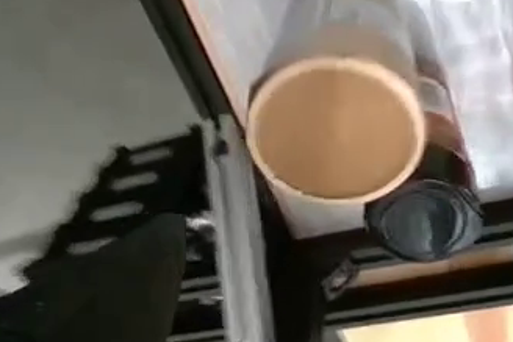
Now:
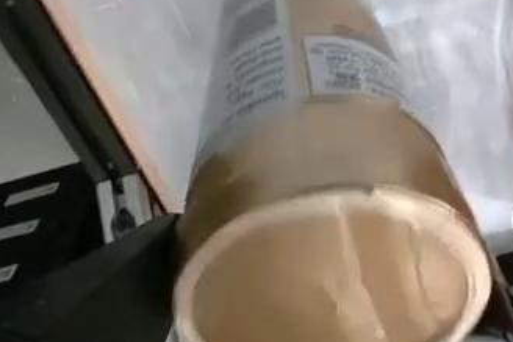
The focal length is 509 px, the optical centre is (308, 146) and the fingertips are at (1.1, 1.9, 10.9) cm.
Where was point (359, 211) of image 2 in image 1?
[339, 68]
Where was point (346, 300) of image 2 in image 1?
[341, 131]
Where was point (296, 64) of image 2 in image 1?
[323, 6]
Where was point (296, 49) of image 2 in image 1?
out of view
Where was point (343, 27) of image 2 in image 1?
out of view
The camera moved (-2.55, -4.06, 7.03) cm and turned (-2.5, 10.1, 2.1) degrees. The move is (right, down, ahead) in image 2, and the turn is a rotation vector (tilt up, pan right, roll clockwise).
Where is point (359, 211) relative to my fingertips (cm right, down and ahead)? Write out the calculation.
Match in image 1: (339, 68)
Lens distortion: small
Without the rotation = (339, 68) rotated by (2.5, -10.1, -2.1) degrees = (246, 45)
Disparity in y = 45 − 211 = -166 px
Pixels from centre = 45 − 146 = -101 px
Depth = (focal length × move down − pixels from centre × move ahead) ÷ disparity = (509 × (-4.06) − (-101) × 7.03) ÷ (-166) = (-2066.54 − (-710.03)) ÷ (-166) = -1356.51 ÷ (-166) = 8.2 cm
Right of the camera = (x − centre x) × depth ÷ focal length = (359 − 308) × 8.2 ÷ 509 = 0.8 cm
Down from the camera = (y − centre y) × depth ÷ focal length = (211 − 146) × 8.2 ÷ 509 = 1.0 cm
From the fingertips = (right, down, depth) − fingertips = (0.8, 1.0, 8.2) − (1.1, 1.9, 10.9) = (-0.3, -0.9, -2.7) cm
Between the fingers? maybe
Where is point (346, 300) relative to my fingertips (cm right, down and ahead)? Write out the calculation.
Match in image 1: (341, 131)
Lens distortion: small
Without the rotation = (341, 131) rotated by (2.5, -10.1, -2.1) degrees = (250, 109)
Disparity in y = 109 − 300 = -191 px
Pixels from centre = 109 − 146 = -37 px
Depth = (focal length × move down − pixels from centre × move ahead) ÷ disparity = (509 × (-4.06) − (-37) × 7.03) ÷ (-191) = (-2066.54 − (-260.11)) ÷ (-191) = -1806.43 ÷ (-191) = 9.5 cm
Right of the camera = (x − centre x) × depth ÷ focal length = (346 − 308) × 9.5 ÷ 509 = 0.7 cm
Down from the camera = (y − centre y) × depth ÷ focal length = (300 − 146) × 9.5 ÷ 509 = 2.9 cm
From the fingertips = (right, down, depth) − fingertips = (0.7, 2.9, 9.5) − (1.1, 1.9, 10.9) = (-0.4, 1.0, -1.4) cm
Between the fingers? yes
